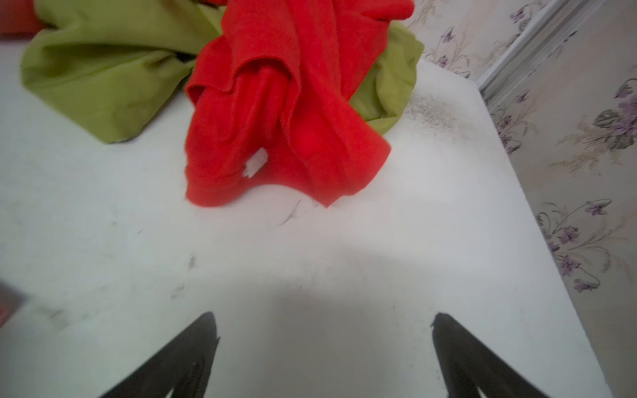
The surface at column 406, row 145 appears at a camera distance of 0.27 m.
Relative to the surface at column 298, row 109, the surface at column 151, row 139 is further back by 0.03 m.
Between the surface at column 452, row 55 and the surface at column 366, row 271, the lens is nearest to the surface at column 366, row 271.
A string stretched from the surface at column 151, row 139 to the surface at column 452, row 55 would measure 0.54 m.
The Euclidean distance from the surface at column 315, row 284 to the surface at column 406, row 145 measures 0.20 m.
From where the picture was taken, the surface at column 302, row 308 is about 0.15 m away.
